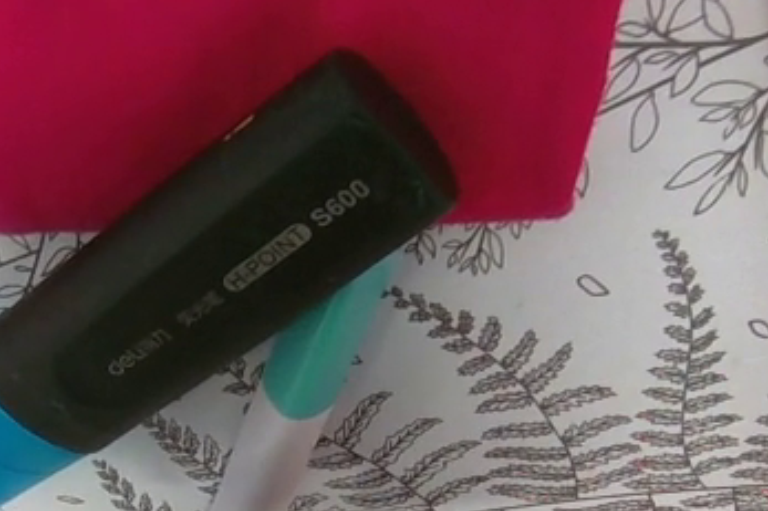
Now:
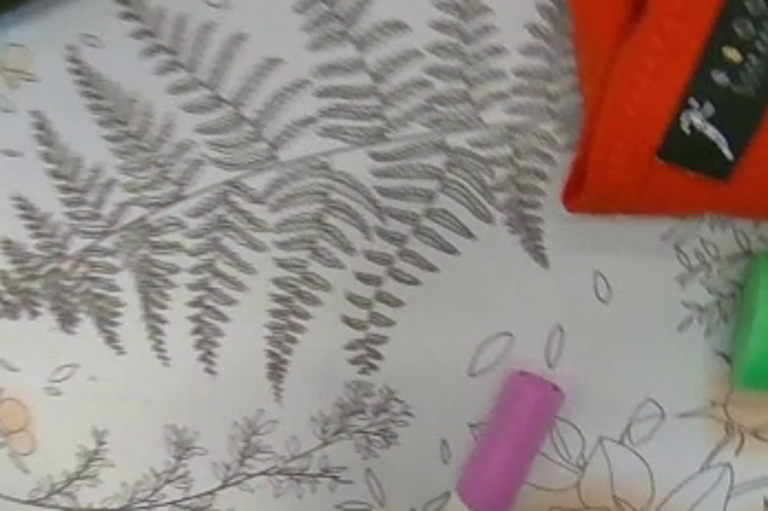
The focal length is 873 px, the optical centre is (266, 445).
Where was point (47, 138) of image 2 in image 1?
[121, 487]
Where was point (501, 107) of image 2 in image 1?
[726, 471]
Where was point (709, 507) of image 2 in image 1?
out of view
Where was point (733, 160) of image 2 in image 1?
out of view
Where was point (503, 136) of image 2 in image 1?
[726, 497]
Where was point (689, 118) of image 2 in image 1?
out of view
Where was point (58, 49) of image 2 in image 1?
hidden
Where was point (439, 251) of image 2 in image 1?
out of view
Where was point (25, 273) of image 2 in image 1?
out of view
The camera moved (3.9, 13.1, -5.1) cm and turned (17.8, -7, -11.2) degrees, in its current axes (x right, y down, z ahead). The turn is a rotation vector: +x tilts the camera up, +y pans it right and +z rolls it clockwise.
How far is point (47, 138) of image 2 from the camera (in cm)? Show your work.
Match in image 1: (121, 487)
Lens distortion: small
Without the rotation = (121, 487) rotated by (-17.8, 7, 11.2) degrees = (191, 747)
Shift in y = 747 - 138 = 609 px
Pixels from centre = 747 - 445 = 302 px
Depth = (focal length × move down - pixels from centre × move ahead) / shift = (873 × 13.1 - 302 × (-5.1)) / 609 = (11436.3 - (-1540.2)) / 609 = 12976.5 / 609 = 21.3 cm
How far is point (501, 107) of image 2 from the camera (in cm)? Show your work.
Match in image 1: (726, 471)
Lens distortion: small
Without the rotation = (726, 471) rotated by (-17.8, 7, 11.2) degrees = (873, 886)
Shift in y = 886 - 107 = 779 px
Pixels from centre = 886 - 445 = 441 px
Depth = (focal length × move down - pixels from centre × move ahead) / shift = (873 × 13.1 - 441 × (-5.1)) / 779 = (11436.3 - (-2249.1)) / 779 = 13685.4 / 779 = 17.6 cm
